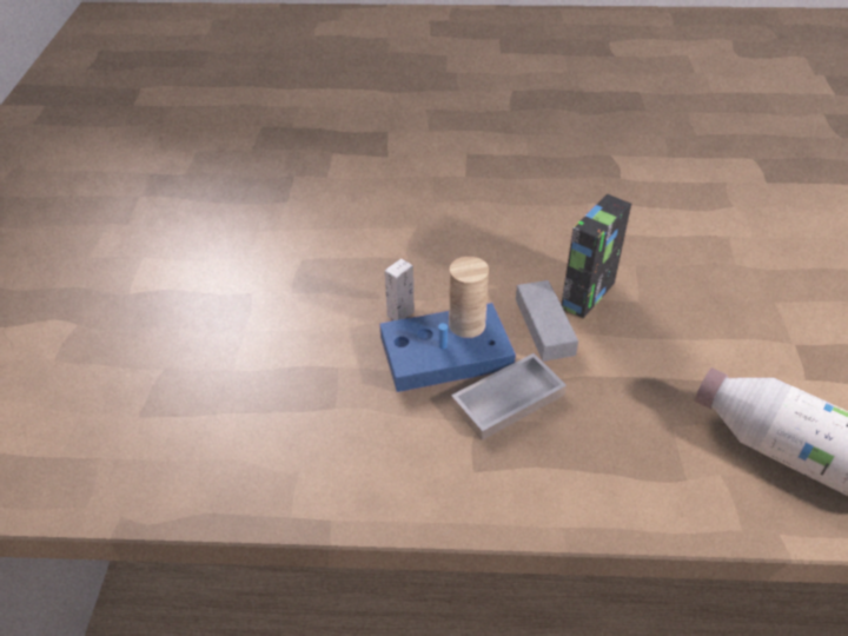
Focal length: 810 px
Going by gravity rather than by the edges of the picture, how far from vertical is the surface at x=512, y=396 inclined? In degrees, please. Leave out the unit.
90

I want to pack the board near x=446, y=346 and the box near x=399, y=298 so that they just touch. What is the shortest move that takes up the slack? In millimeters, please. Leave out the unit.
11

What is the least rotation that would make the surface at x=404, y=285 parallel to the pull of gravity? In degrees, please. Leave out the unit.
0

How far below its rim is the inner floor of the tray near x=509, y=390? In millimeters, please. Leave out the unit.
9

